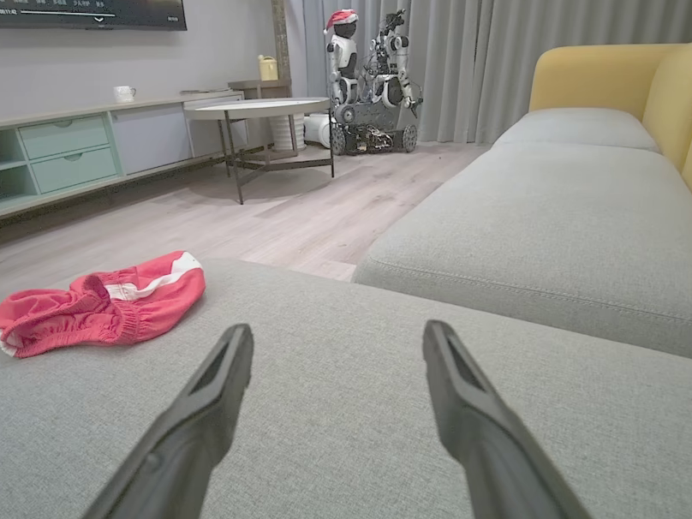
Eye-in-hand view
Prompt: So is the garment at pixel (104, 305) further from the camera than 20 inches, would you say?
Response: No.

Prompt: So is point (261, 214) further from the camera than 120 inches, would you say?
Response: No.

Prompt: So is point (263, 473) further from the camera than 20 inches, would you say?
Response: No.

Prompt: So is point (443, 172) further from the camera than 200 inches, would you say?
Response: No.

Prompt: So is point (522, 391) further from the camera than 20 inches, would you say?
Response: No.

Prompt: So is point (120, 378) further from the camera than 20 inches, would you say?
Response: No.

